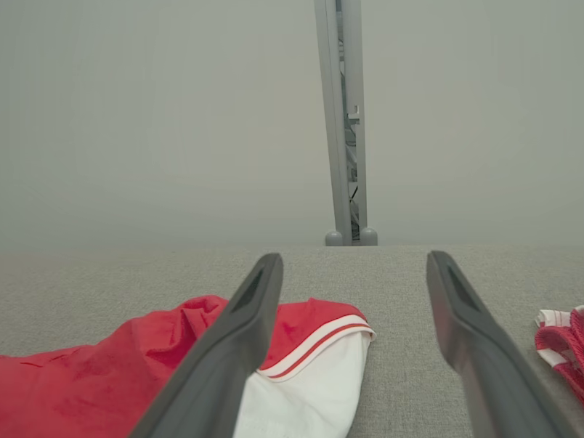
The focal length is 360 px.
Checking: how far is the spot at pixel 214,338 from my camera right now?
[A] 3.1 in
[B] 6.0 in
A

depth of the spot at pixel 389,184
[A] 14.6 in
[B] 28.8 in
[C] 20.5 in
B

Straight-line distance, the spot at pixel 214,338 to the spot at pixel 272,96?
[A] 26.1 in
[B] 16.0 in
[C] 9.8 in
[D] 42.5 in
A

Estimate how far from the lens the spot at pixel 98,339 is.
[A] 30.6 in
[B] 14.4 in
B

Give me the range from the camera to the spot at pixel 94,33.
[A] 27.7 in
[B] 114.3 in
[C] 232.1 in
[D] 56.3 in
A

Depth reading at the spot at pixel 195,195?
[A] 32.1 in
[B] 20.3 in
A

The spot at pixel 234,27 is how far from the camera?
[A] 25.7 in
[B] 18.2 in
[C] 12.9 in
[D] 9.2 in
A

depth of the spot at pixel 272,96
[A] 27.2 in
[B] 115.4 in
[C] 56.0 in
A

